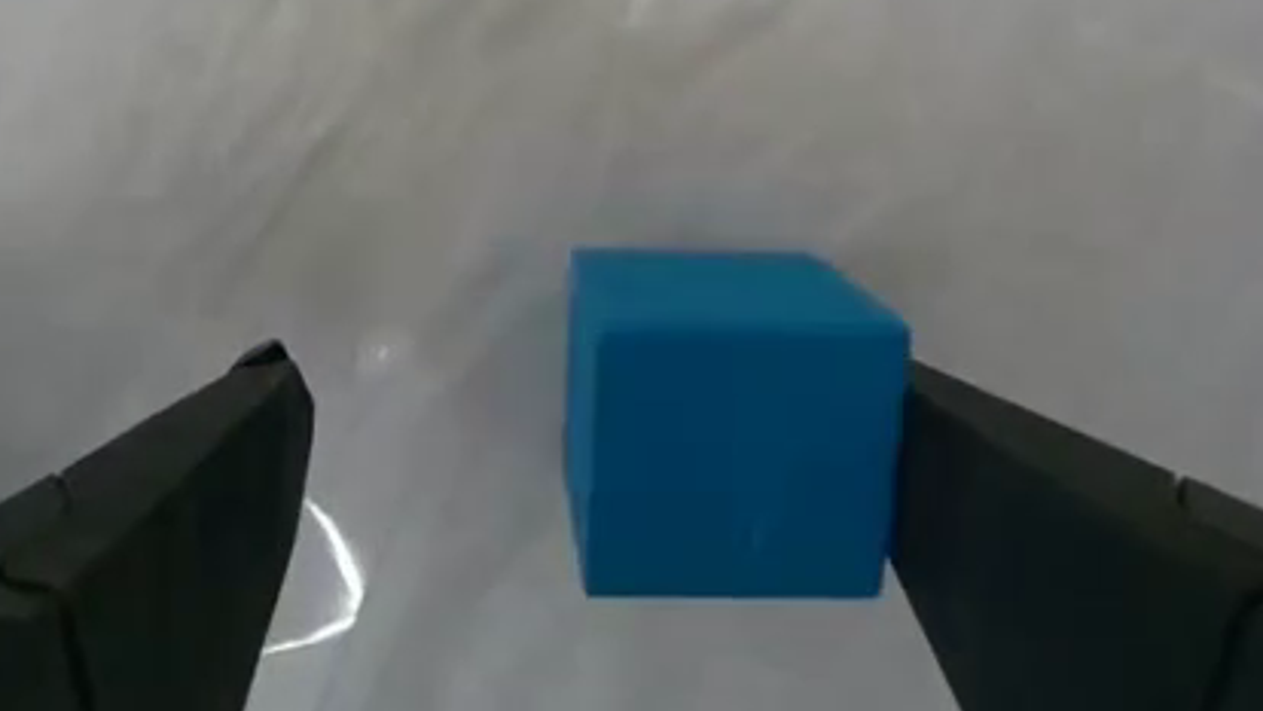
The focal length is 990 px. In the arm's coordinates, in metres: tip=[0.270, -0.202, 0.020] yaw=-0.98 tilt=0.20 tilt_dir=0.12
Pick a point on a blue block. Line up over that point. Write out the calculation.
Blue block: at (736, 349)
Spot straight below the gripper: (587, 392)
Gap right in the picture ≈ 0.010 m
Gap up in the picture ≈ 0.010 m
Picture right, in the arm's axes = (cos(yaw), sin(yaw)) = (cos(-0.98), sin(-0.98)) = (0.557, -0.830)
Picture up, in the arm's axes = (-sin(yaw), cos(yaw)) = (0.830, 0.557)
Move = gap right × picture right + gap up × picture up = 0.010 × (0.557, -0.830) + 0.010 × (0.830, 0.557) = (0.014, -0.003) m
Target = tip + move = (0.270, -0.202) + (0.014, -0.003) = (0.284, -0.205) m
Distance to move = √(0.014² + (-0.003)²) = 0.014 m
Lined up before moving (within 0.02 m)? 0.014 < 0.02, so yes
